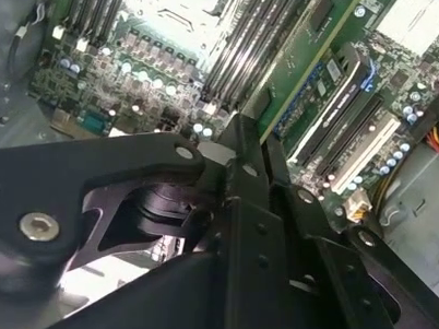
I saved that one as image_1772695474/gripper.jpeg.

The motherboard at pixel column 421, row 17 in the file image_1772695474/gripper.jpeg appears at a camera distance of 13 inches.
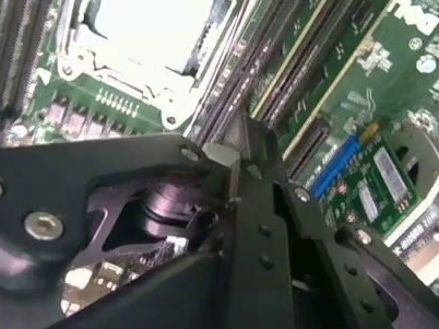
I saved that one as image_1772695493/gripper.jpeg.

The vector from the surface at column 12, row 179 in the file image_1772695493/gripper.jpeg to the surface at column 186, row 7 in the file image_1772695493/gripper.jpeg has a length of 5 inches.
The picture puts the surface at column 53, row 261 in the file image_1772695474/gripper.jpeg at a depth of 3 inches.
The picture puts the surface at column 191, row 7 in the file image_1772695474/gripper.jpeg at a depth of 13 inches.
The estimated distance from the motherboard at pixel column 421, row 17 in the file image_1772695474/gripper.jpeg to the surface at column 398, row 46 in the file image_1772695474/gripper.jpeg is 1 inch.
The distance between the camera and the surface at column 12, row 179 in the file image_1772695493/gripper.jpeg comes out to 3 inches.
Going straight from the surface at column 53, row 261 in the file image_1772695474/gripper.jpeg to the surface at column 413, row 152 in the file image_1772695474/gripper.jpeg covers 15 inches.
